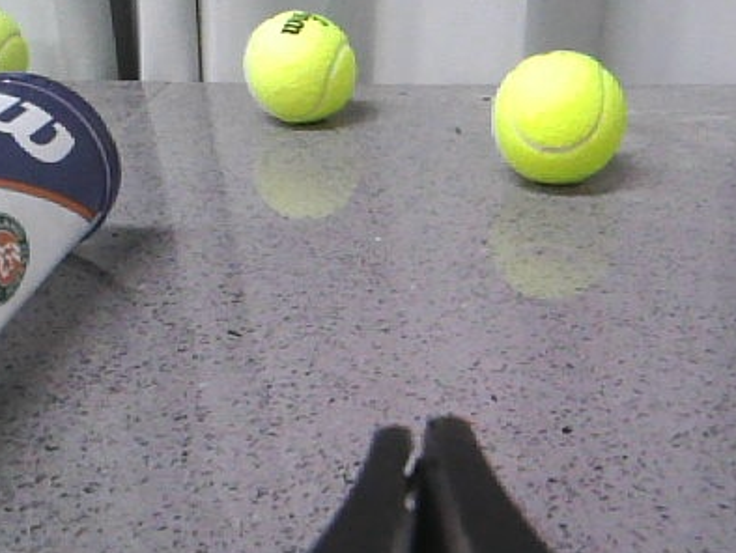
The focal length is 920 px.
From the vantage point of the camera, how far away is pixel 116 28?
2.226ft

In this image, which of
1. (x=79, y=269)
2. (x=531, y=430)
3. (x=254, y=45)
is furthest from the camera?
(x=254, y=45)

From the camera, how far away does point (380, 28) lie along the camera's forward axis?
64.2cm

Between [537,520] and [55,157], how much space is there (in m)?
0.218

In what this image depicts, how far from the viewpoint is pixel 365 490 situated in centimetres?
9.5

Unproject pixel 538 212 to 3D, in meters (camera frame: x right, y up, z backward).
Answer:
(0.081, 0.031, -0.432)

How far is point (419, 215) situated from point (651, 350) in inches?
5.73

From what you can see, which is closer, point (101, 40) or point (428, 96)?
point (428, 96)

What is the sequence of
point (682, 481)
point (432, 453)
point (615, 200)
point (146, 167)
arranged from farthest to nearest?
point (146, 167) → point (615, 200) → point (682, 481) → point (432, 453)

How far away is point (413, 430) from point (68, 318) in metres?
0.147

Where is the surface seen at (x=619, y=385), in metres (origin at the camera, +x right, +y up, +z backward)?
(0.082, -0.036, -0.298)

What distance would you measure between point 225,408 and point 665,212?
24.2 centimetres

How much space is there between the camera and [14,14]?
2.156 feet

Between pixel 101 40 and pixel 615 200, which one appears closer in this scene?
pixel 615 200

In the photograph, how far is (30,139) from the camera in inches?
13.33

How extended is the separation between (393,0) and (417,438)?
17.32 inches

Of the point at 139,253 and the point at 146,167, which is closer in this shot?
the point at 139,253

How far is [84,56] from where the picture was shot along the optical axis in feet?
2.190

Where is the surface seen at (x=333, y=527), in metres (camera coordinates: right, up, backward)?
(-0.003, -0.024, -0.088)

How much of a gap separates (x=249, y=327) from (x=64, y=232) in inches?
3.00

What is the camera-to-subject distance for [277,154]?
1.687 ft

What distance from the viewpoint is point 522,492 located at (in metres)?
0.254

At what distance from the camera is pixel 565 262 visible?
0.382 meters
